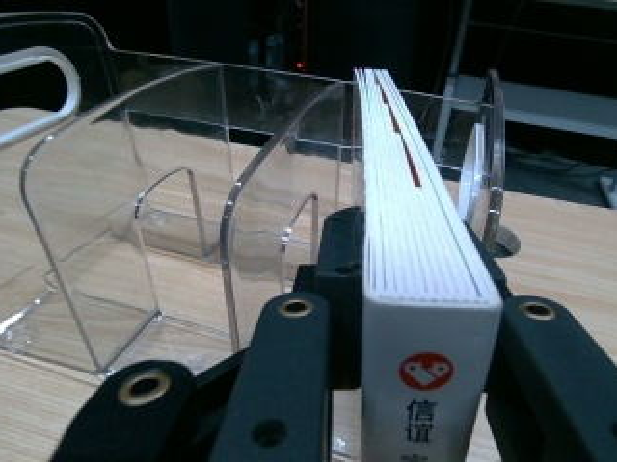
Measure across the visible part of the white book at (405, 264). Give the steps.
Physical span ≈ 2.1 cm
Edge pixels: (363, 265), (482, 263)
Span in pixels = √((482 - 363)² + (265 - 263)²) = 119 px
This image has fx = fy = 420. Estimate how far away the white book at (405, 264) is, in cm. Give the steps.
Distance from the camera = focal length · physical span / span in pixels = 420 · 2.1 / 119 = 7.4 cm
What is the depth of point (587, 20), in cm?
142.3
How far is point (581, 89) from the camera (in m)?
1.53
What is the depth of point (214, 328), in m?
0.24
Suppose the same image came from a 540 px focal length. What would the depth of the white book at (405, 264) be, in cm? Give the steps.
Distance from the camera = focal length · physical span / span in pixels = 540 · 2.1 / 119 = 9.5 cm
